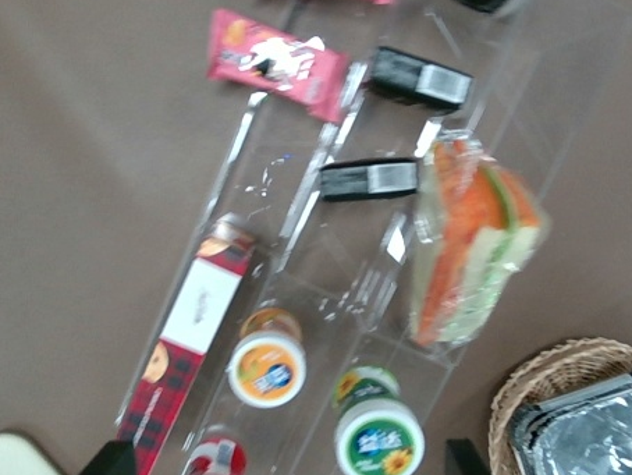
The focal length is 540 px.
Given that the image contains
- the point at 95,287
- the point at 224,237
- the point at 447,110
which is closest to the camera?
the point at 447,110

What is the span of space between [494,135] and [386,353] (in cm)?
24.9

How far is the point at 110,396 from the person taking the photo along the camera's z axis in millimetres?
567

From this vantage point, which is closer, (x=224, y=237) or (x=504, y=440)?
(x=224, y=237)

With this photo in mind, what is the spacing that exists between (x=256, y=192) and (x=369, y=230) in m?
0.119

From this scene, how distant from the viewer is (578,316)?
0.566m

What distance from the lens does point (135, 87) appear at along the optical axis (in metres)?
0.523

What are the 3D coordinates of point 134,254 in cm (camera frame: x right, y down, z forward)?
(-18.3, 1.7, 54.5)

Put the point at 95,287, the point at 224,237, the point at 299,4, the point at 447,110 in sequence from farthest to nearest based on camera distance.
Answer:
1. the point at 95,287
2. the point at 299,4
3. the point at 224,237
4. the point at 447,110

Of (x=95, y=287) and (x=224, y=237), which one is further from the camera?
(x=95, y=287)

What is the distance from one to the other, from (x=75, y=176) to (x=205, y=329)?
0.218 meters

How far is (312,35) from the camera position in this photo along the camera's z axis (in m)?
0.519

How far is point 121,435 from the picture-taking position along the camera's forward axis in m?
0.456

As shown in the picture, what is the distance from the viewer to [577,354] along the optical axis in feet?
1.659

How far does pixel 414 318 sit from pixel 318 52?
0.236 meters

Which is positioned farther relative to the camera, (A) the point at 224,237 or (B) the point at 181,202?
(B) the point at 181,202

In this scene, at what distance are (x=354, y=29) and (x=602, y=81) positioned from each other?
0.828 ft

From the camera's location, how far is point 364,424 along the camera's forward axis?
33.0 centimetres

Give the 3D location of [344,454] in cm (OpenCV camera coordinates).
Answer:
(1.8, 13.8, 33.3)

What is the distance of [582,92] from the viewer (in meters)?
0.532

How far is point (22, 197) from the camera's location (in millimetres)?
536

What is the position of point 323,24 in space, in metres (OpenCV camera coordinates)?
(0.008, -0.202, 0.517)

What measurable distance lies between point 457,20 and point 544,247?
0.245 meters
